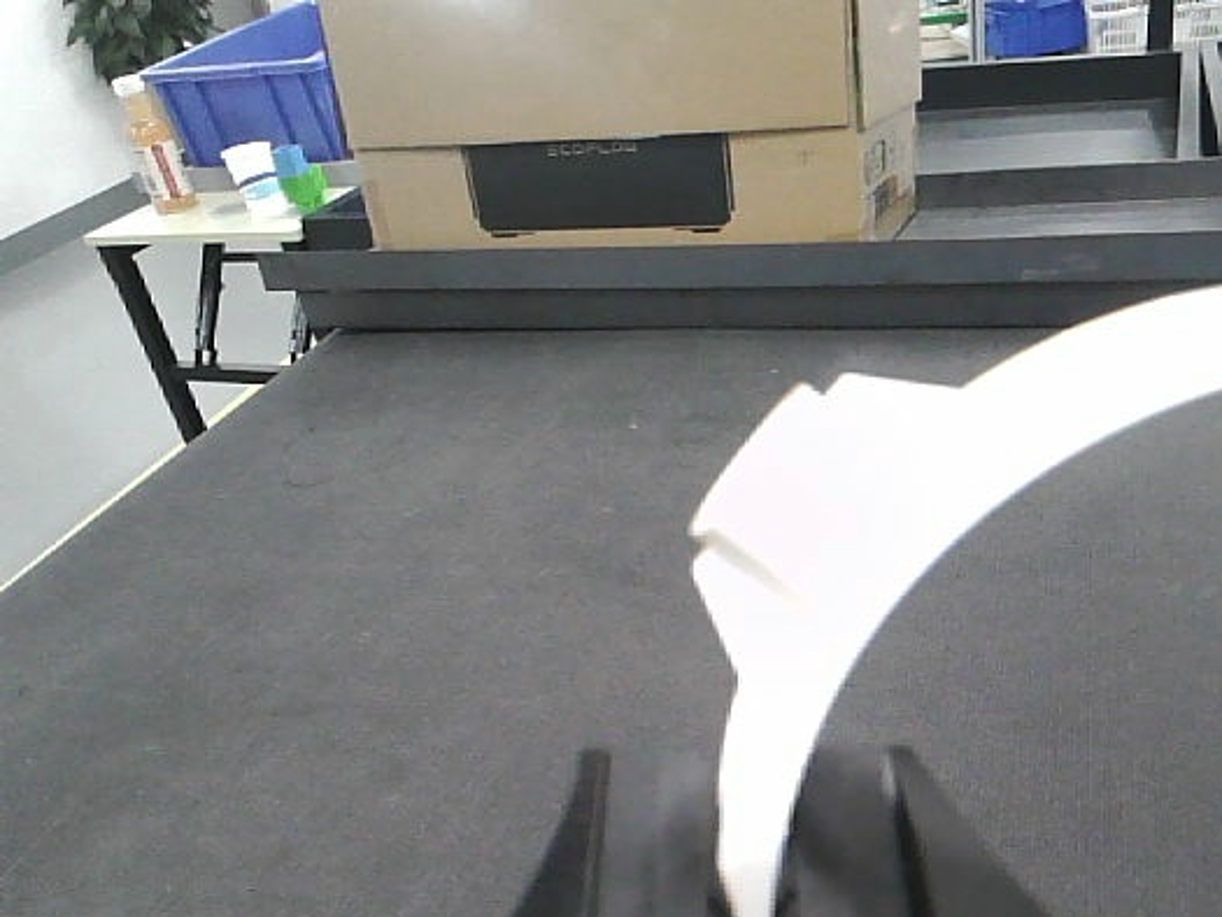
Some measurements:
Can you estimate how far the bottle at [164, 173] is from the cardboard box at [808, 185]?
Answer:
1.19 meters
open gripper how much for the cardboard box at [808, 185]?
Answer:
0.08 meters
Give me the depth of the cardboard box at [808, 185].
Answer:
0.93 meters
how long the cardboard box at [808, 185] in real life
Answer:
0.49 meters
